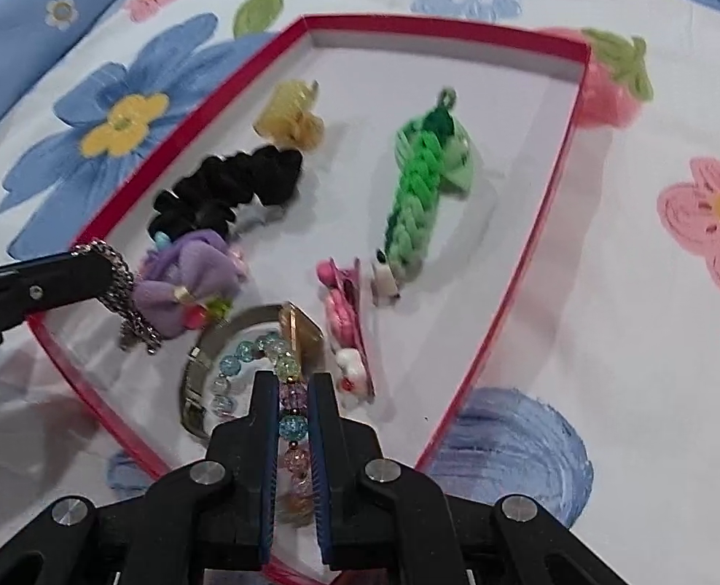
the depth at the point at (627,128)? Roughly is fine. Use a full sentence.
The camera sees the point at (627,128) at a depth of 20 cm.
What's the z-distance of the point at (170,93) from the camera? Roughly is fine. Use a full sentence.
The point at (170,93) is at a depth of 31 cm.
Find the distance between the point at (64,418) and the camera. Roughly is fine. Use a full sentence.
From the lens, the point at (64,418) is about 17 cm away.
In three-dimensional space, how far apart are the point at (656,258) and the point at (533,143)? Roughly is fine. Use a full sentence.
The segment joining the point at (656,258) and the point at (533,143) has a length of 9 cm.
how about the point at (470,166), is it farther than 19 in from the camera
No.
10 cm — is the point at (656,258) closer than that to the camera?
No.
